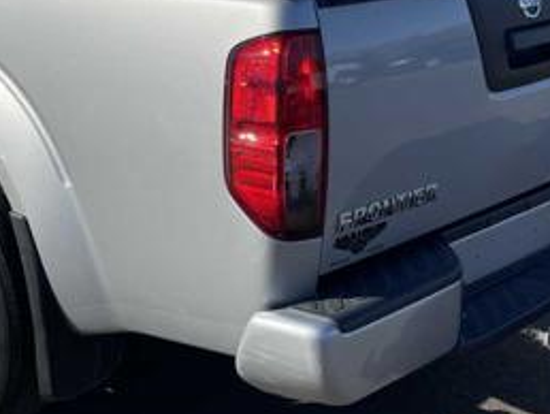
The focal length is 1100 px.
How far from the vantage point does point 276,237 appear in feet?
8.57

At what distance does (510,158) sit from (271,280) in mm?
966

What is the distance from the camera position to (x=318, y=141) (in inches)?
102

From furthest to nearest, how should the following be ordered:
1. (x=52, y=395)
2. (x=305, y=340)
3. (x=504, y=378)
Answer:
(x=504, y=378)
(x=52, y=395)
(x=305, y=340)

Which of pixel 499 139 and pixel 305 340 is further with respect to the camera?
pixel 499 139

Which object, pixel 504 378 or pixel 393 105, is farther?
pixel 504 378

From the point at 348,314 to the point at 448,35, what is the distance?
0.79m

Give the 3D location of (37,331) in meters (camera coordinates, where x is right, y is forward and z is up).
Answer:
(-0.66, 3.06, -0.35)

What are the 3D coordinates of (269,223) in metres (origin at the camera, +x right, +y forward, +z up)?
(-0.01, 2.60, -0.04)

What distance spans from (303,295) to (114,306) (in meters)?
0.54

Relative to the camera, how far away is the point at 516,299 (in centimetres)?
318

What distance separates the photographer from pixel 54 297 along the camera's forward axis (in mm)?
3044

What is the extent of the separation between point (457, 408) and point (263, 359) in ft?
4.37

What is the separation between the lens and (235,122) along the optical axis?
8.44 ft

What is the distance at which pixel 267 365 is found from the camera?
2.65 meters

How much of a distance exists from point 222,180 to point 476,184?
2.82ft

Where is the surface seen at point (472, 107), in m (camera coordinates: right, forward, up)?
(0.52, 3.03, 0.27)

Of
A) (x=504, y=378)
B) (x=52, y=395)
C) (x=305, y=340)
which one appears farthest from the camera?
(x=504, y=378)

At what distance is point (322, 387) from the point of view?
2.61m

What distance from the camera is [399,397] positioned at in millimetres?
3848

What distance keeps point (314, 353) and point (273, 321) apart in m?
0.12

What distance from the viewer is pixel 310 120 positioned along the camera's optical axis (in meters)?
2.56
